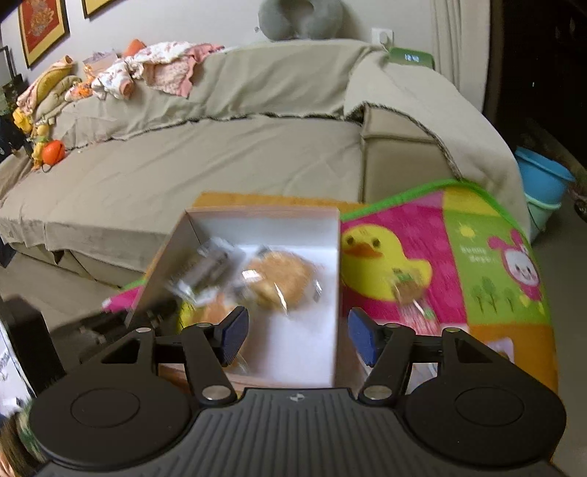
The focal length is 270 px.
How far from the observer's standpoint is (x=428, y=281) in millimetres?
306

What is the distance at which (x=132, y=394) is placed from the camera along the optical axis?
0.049 m

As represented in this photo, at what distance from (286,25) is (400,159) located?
85.2 cm

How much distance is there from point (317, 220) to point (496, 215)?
31.1 centimetres

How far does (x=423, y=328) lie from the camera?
0.860 ft

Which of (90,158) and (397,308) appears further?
(90,158)

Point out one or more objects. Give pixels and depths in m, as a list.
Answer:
- box (257,213): 0.318 m
- small wrapped snack (404,286): 0.298 m
- colourful play mat (477,257): 0.318 m
- dark packet (213,264): 0.310 m
- bread (283,275): 0.280 m

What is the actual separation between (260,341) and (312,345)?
5.3 centimetres

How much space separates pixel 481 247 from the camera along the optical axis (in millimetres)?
329

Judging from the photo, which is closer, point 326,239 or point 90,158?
point 326,239

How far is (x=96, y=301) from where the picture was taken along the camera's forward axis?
3.047 ft

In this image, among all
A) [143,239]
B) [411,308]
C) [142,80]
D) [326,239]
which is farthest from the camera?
[142,80]

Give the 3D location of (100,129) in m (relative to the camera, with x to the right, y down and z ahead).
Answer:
(-1.044, -0.628, 1.069)

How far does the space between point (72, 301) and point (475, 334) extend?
1.446 metres

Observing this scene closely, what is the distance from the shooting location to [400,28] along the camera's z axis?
766 millimetres

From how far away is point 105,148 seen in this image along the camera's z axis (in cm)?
100.9

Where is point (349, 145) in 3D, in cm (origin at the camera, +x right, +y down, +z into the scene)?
(14.3, -28.5, 71.7)

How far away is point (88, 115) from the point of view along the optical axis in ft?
3.325
